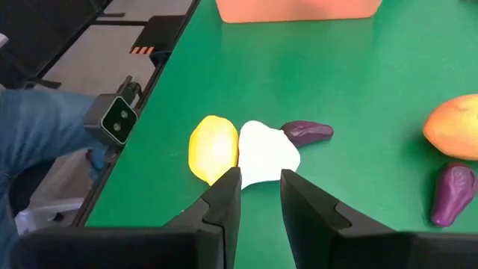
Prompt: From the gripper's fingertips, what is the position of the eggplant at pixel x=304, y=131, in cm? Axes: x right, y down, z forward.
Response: (5.4, -2.2, 13.2)

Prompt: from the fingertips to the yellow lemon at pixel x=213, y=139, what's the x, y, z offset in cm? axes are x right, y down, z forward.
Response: (-3.4, -1.5, 10.7)

